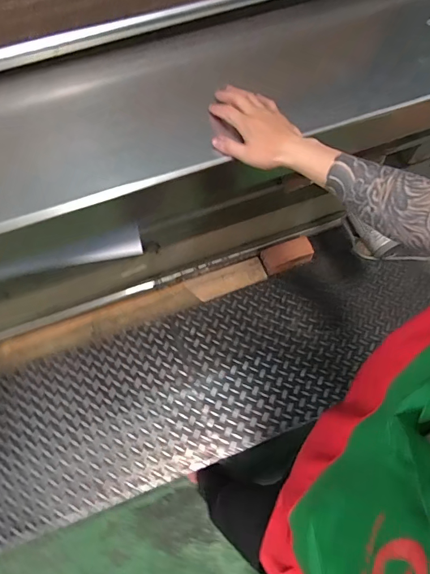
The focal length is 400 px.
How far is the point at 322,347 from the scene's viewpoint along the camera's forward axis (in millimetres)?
1304

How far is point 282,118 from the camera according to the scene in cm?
65.2

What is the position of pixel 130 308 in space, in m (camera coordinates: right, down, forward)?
(-0.281, 0.071, 1.316)

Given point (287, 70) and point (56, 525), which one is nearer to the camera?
point (287, 70)

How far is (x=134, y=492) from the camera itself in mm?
1140

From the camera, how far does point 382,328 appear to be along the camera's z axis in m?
1.328

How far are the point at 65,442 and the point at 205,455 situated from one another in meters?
0.414

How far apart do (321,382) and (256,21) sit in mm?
993

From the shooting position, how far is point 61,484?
113.1 cm

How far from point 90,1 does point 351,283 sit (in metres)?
1.095

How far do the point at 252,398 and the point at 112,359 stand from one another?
46.4 cm

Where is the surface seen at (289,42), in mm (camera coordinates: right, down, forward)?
(162, -528, 857)

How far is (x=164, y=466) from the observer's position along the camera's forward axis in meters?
1.161

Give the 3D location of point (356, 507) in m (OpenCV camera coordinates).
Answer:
(0.111, 0.173, 0.310)

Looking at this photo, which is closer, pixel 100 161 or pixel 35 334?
pixel 100 161

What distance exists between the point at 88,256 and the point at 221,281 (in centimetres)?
63.5

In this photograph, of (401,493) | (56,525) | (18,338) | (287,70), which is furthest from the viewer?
(18,338)

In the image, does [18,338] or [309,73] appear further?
[18,338]

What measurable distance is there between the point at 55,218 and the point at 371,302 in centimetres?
109.4

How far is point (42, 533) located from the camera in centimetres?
108.8

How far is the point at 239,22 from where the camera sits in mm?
796

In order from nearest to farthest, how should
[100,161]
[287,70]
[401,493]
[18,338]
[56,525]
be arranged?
1. [401,493]
2. [100,161]
3. [287,70]
4. [56,525]
5. [18,338]

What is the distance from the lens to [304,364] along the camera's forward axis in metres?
1.278
